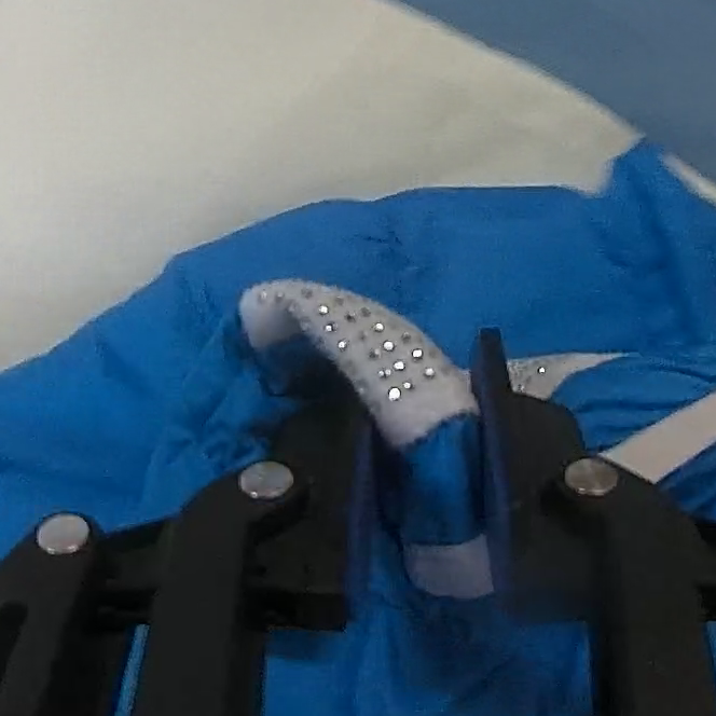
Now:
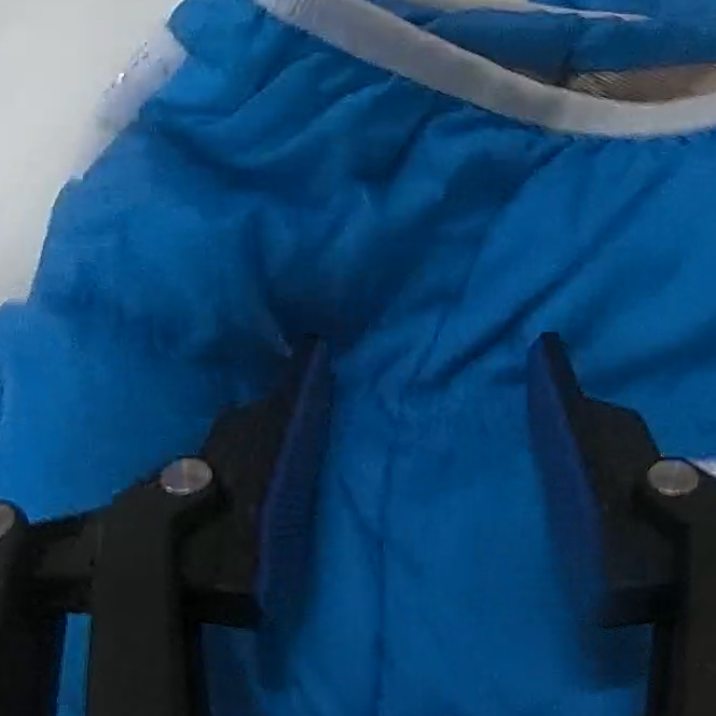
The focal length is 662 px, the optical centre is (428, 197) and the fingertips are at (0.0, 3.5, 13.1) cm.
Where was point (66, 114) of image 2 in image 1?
[116, 137]
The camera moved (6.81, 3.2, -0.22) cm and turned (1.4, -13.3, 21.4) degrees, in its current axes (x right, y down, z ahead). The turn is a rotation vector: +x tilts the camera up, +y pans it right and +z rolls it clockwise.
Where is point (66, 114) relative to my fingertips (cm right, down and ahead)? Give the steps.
Same point in image 1: (116, 137)
Lens distortion: too large to triangulate
Depth by eye: about 17.9 cm
Right of the camera: about -11.1 cm
Down from the camera: about -2.5 cm
Offset = (right, down, depth) - fingertips = (-11.1, -2.5, 17.9) - (0.0, 3.5, 13.1) = (-11.1, -6.0, 4.8) cm
Between the fingers? no
